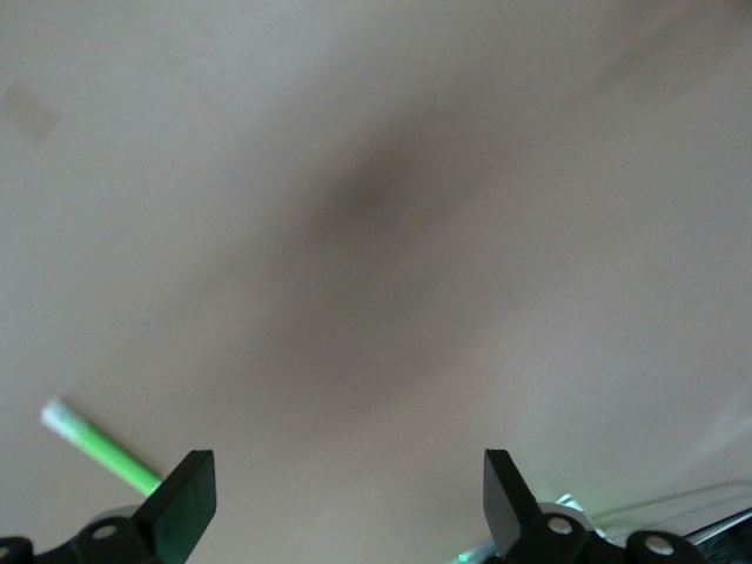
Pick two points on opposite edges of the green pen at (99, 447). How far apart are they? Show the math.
True span ≈ 2.4 cm
Opposite edges: (92, 459), (108, 436)
Apparent span = √((108 − 92)² + (459 − 436)²) = 28 px
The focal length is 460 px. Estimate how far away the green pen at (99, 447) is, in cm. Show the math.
Distance = focal length × true span / apparent span = 460 × 2.4 / 28 = 39.4 cm
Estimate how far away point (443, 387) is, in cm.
44.9
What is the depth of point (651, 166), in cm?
37.5
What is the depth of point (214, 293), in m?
0.368
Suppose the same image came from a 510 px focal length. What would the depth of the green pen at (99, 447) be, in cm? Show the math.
Distance = focal length × true span / apparent span = 510 × 2.4 / 28 = 43.7 cm
